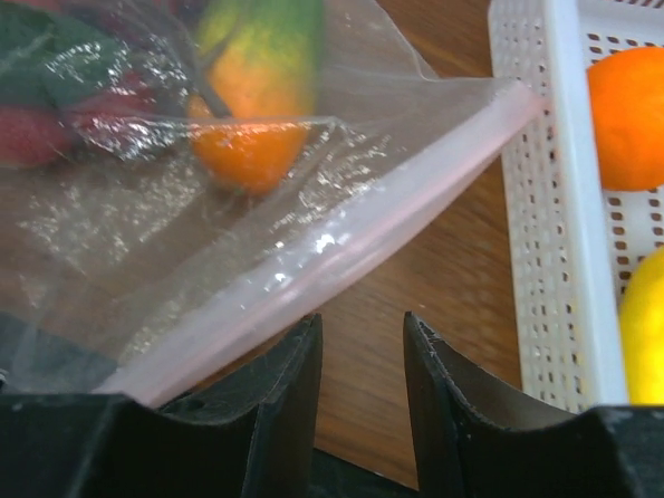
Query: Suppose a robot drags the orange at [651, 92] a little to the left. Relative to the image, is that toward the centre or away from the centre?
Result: toward the centre
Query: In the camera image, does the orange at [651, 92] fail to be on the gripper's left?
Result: yes
